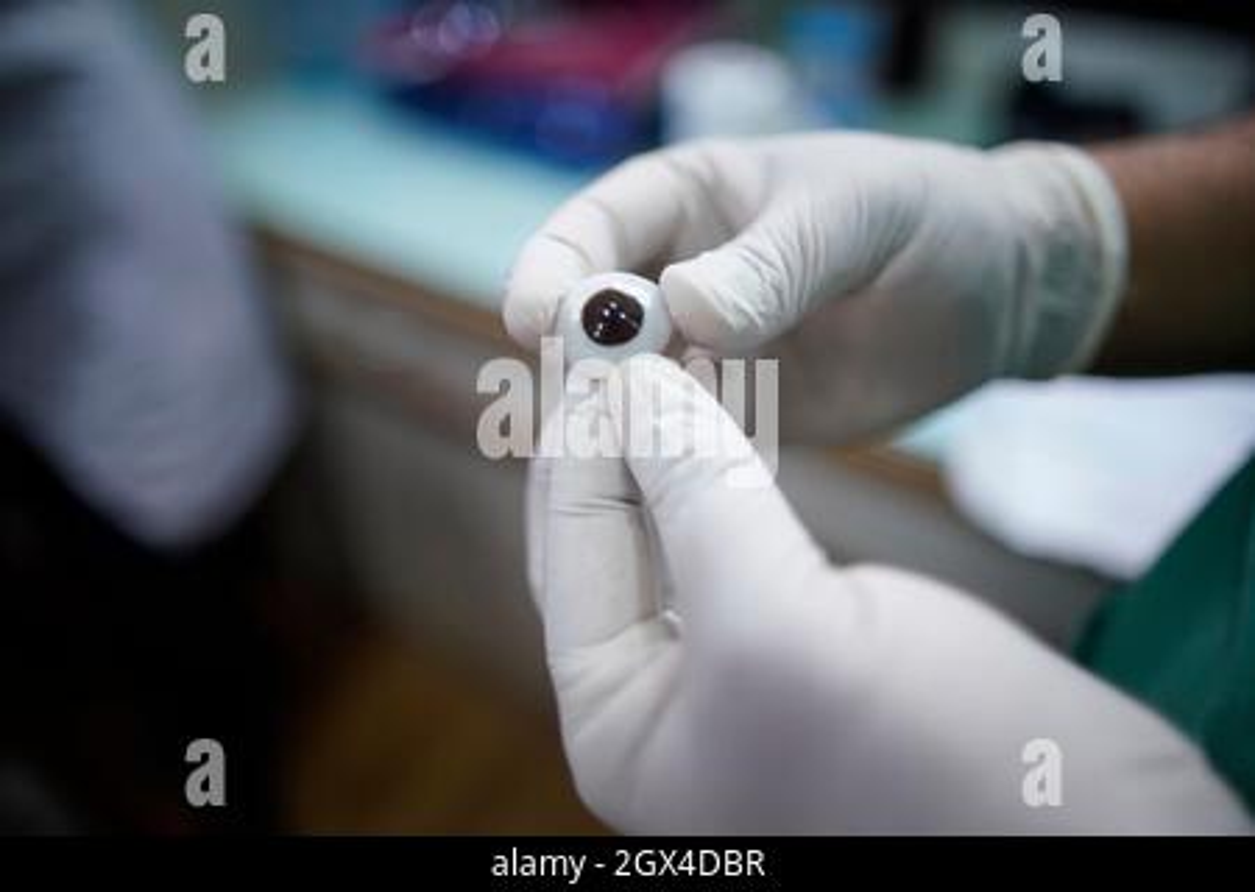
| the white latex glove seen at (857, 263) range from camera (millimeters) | 307 |
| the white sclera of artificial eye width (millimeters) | 23 |
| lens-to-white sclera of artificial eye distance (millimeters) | 267 |
